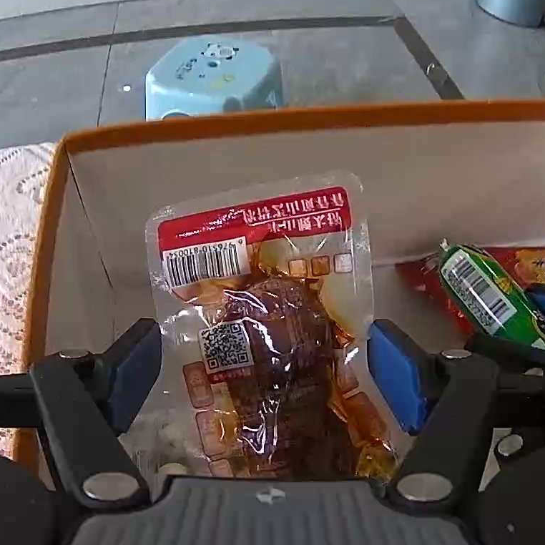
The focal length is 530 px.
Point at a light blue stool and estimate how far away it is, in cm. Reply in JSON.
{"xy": [217, 74], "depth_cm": 90.4}
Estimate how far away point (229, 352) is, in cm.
13.9
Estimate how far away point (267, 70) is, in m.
0.911
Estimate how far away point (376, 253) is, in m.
0.296
